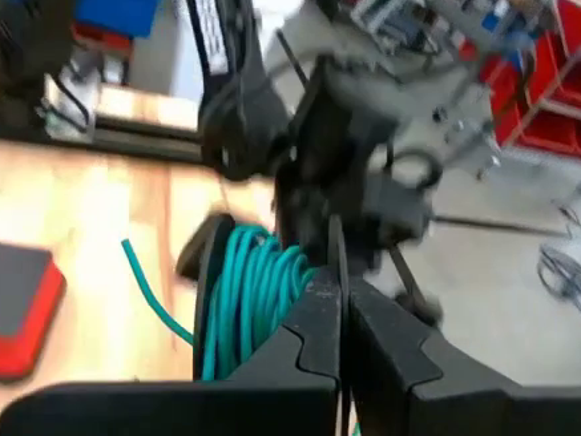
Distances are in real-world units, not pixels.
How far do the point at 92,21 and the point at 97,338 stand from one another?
1.763m

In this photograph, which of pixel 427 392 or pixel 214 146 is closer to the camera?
pixel 427 392

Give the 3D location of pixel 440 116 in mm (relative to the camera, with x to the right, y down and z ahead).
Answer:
(1183, -799, 3342)

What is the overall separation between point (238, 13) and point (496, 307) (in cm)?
195.1

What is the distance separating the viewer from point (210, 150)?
342 millimetres

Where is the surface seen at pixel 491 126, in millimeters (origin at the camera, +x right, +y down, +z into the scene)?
(1405, -637, 2959)

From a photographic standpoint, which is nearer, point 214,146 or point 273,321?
point 273,321

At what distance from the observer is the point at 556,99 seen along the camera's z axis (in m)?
2.570

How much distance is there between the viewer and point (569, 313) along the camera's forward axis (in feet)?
6.836

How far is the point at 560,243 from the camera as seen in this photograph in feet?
8.451

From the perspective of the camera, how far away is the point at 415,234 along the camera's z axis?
0.259m

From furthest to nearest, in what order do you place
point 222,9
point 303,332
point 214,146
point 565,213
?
1. point 565,213
2. point 214,146
3. point 222,9
4. point 303,332

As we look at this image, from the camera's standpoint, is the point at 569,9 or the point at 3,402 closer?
the point at 3,402

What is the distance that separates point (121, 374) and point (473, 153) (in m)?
3.212

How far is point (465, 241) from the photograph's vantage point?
222.8cm

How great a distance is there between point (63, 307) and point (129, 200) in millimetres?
171

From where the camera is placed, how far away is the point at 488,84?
3051mm

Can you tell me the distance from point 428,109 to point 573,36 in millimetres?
1173

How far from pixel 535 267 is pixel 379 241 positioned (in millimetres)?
2387

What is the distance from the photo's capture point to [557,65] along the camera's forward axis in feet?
8.146

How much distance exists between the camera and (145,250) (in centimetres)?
49.8

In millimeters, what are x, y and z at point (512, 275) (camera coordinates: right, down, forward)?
(1125, 293, 2138)

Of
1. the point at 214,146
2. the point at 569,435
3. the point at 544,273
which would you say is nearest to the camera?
the point at 569,435
